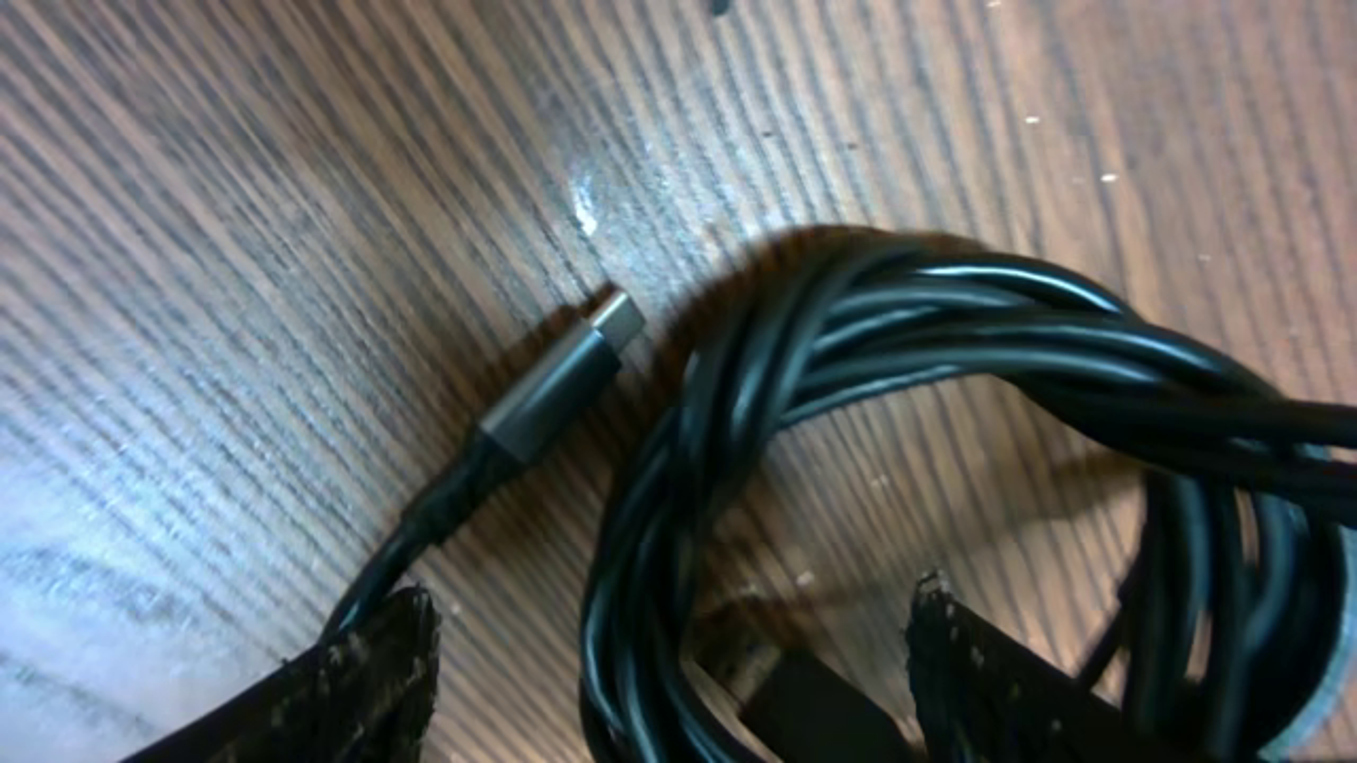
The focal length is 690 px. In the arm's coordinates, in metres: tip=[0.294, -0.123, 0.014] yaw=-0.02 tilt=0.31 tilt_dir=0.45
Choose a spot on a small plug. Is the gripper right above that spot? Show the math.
Small plug: pixel (550, 382)
Spot straight below the gripper: (659, 592)
Offset right in the picture ≈ -0.014 m
Offset up in the picture ≈ 0.031 m
Picture right, in the arm's axes = (cos(yaw), sin(yaw)) = (cos(-0.02), sin(-0.02)) = (1.000, -0.020)
Picture up, in the arm's axes = (-sin(yaw), cos(yaw)) = (0.020, 1.000)
Move = offset right · picture right + offset up · picture up = -0.014 · (1.000, -0.020) + 0.031 · (0.020, 1.000) = (-0.013, 0.031) m
New position = tip + move = (0.294, -0.123) + (-0.013, 0.031) = (0.281, -0.092) m
Length of the move = √((-0.013)² + 0.031²) = 0.034 m
Lined up (within 0.02 m)? 0.034 ≥ 0.02, so no
